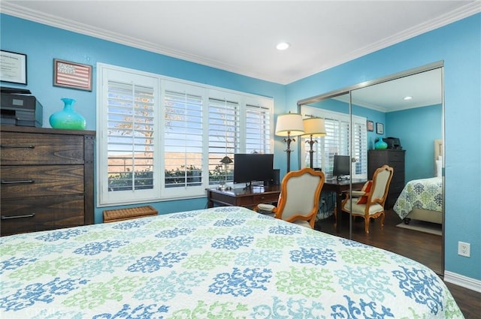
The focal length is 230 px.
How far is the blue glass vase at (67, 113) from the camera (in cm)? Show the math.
Edges: (49, 119), (85, 119)
Real size ≈ 32.9 cm
Size in the image = 85 − 49 = 36 px
Depth = focal length × real size ÷ size in the image = 230 × 32.9 ÷ 36 = 210.2 cm
